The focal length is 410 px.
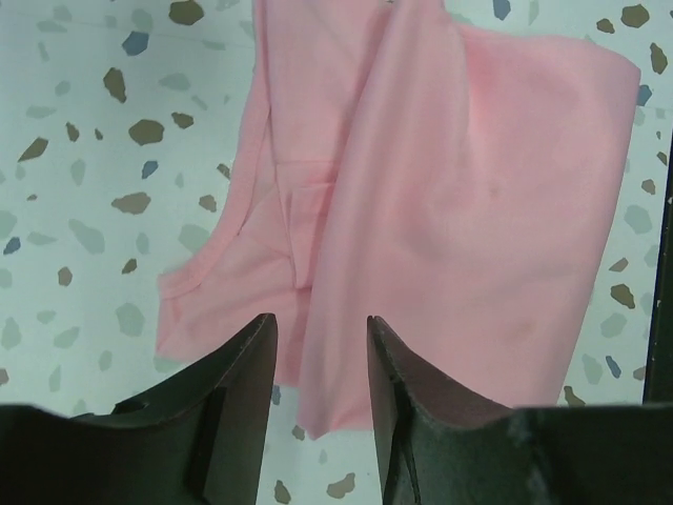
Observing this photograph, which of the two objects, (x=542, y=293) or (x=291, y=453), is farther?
(x=291, y=453)

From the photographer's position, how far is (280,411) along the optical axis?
0.788ft

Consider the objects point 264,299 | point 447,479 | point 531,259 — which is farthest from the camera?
point 264,299

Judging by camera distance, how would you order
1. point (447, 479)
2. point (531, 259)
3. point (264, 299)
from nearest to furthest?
point (447, 479)
point (531, 259)
point (264, 299)

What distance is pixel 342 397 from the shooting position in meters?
0.220

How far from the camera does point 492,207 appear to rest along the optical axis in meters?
0.220

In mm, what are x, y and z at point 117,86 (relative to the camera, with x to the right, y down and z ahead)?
(-126, -94, 226)

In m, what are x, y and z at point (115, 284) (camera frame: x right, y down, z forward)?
(-0.128, 0.016, 0.229)

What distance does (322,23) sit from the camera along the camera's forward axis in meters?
0.236

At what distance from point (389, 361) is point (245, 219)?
160 millimetres

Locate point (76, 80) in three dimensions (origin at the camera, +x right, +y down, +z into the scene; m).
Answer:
(-0.147, -0.097, 0.223)

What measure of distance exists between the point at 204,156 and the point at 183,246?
0.173 ft

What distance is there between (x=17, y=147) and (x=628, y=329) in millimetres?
379

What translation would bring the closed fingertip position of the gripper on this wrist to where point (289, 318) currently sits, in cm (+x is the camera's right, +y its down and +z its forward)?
(-2.3, 1.2, 9.0)

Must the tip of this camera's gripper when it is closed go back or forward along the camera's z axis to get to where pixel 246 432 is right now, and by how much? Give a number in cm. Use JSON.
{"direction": "back", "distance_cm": 5.0}

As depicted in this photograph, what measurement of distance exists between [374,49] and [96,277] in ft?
0.673

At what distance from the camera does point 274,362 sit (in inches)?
5.53

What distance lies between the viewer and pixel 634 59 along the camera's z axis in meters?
0.256

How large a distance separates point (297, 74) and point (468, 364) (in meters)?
0.189

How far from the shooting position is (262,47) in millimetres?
233

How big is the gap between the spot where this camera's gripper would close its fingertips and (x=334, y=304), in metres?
0.066

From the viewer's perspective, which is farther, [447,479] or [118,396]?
[118,396]

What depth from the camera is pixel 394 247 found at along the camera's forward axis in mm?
221

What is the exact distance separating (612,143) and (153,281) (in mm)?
262

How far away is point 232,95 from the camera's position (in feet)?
0.762

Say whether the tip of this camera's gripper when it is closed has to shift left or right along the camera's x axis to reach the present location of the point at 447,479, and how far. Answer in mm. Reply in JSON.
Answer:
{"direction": "right", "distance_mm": 22}
